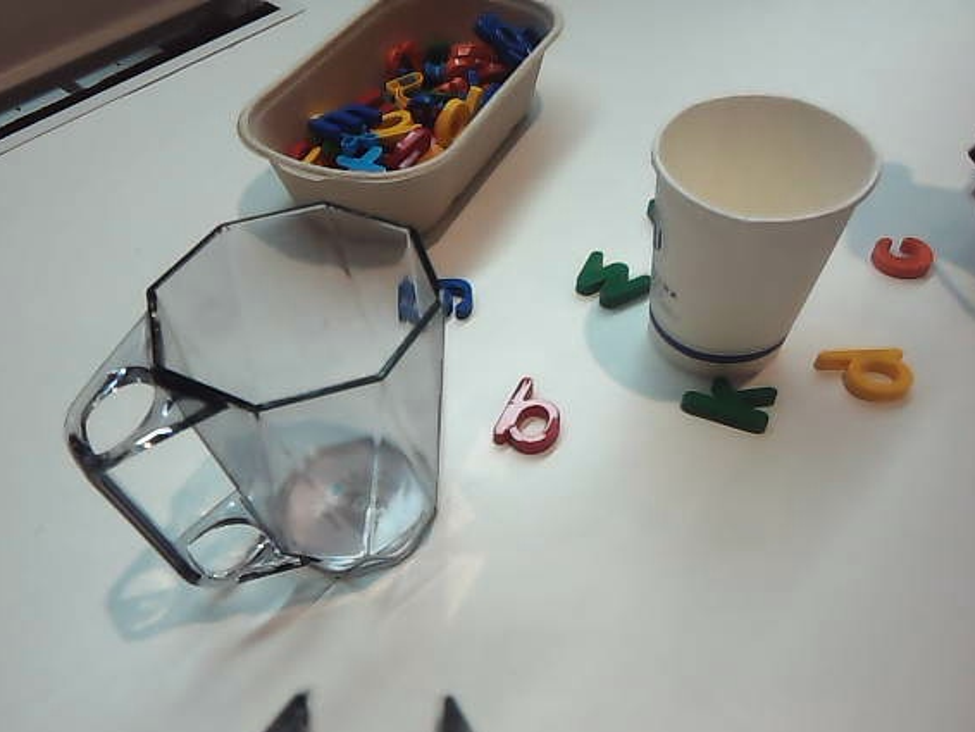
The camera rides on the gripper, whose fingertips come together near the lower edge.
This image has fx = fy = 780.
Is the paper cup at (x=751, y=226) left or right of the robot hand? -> right
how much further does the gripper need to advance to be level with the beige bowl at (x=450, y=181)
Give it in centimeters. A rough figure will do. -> 31 centimeters
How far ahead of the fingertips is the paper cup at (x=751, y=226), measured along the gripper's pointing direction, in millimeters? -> 181 millimeters
